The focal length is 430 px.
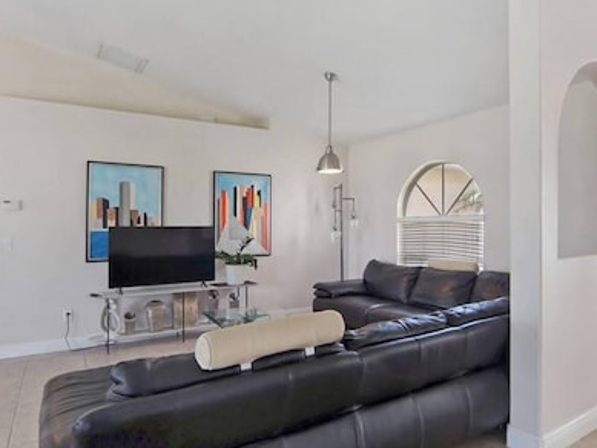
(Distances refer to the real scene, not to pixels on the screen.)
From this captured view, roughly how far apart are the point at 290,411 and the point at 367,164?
4900mm

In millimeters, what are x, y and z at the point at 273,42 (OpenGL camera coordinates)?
(-212, 1672, -3939)

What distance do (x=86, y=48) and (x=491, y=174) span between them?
4583 millimetres

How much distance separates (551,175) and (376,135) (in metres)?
3.81

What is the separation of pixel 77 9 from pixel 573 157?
4.61m

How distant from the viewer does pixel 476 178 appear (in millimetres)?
4616

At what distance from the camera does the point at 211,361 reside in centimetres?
168

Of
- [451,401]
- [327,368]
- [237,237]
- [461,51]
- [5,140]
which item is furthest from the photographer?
[237,237]

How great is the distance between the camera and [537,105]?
2.25m

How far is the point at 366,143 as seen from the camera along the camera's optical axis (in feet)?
20.7

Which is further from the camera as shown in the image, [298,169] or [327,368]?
[298,169]

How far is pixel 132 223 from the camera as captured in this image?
17.0 feet

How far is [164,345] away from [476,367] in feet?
11.8

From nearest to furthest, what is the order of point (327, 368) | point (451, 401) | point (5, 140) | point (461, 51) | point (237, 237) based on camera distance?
point (327, 368)
point (451, 401)
point (461, 51)
point (5, 140)
point (237, 237)

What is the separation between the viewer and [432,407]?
2.19 m

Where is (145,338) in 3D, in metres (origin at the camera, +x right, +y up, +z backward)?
(-1.76, -1.32, -5.22)

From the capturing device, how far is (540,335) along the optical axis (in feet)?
7.54

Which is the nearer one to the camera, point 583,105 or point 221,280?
point 583,105

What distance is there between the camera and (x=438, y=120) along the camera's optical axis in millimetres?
5063

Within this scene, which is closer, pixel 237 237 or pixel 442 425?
pixel 442 425

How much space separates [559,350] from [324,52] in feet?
10.0

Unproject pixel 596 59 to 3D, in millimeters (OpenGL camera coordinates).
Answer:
(1893, 1048, -2575)

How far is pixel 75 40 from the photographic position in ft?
15.3
